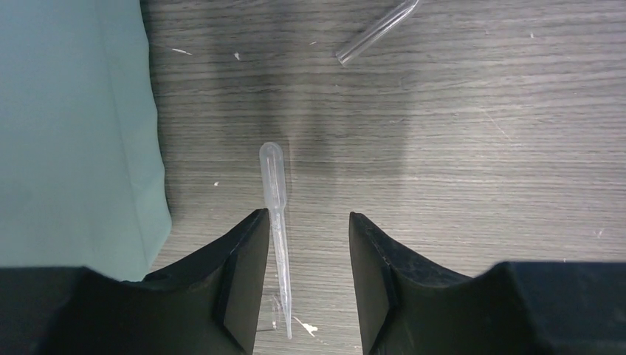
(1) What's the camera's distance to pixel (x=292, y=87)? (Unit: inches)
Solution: 6.1in
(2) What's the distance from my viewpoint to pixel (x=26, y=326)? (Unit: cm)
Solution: 3.0cm
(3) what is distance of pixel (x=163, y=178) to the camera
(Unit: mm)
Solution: 181mm
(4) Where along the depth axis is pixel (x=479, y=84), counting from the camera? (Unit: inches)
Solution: 5.6in
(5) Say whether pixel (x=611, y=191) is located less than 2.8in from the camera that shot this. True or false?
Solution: false
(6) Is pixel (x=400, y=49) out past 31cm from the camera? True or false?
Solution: false
